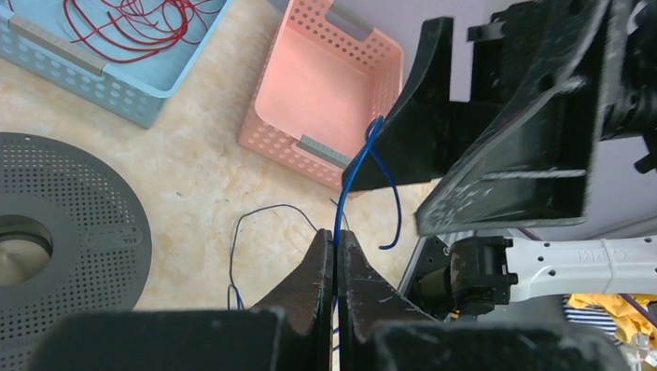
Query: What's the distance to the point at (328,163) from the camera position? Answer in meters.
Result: 0.526 m.
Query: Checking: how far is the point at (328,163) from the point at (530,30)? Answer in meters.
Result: 0.356 m.
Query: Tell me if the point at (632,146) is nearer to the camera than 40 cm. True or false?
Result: False.
